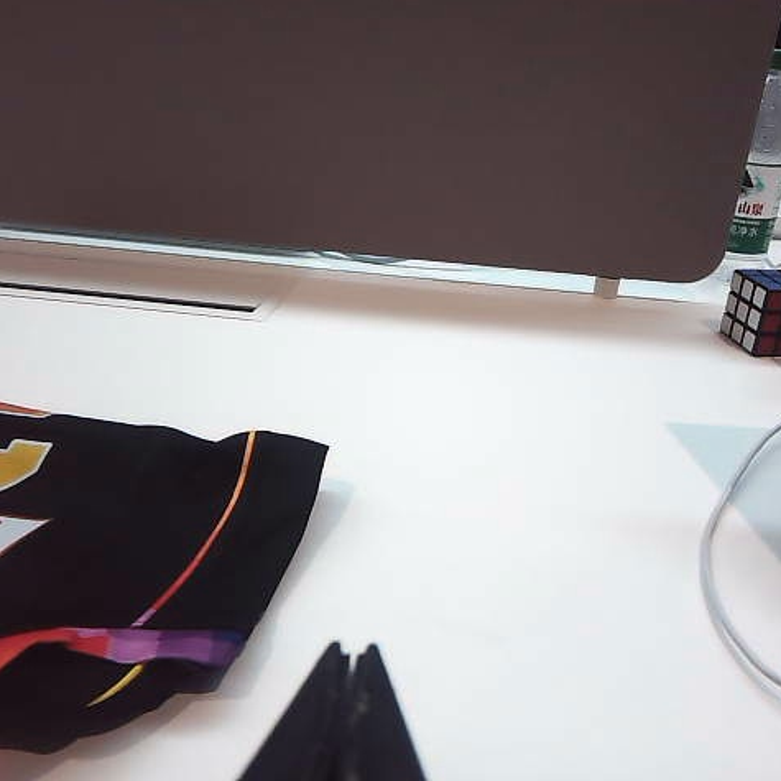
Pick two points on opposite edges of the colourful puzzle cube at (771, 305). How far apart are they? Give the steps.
Actual size ≈ 7.3 cm
Edge pixels: (771, 270), (771, 355)
Apparent size = 355 - 270 = 85 px
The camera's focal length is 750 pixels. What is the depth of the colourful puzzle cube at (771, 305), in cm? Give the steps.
Distance = focal length × actual size / apparent size = 750 × 7.3 / 85 = 64.4 cm
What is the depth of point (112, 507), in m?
0.379
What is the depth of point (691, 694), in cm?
30.5
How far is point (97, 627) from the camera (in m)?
0.302
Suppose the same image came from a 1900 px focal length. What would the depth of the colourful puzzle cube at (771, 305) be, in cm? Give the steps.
Distance = focal length × actual size / apparent size = 1900 × 7.3 / 85 = 163.2 cm
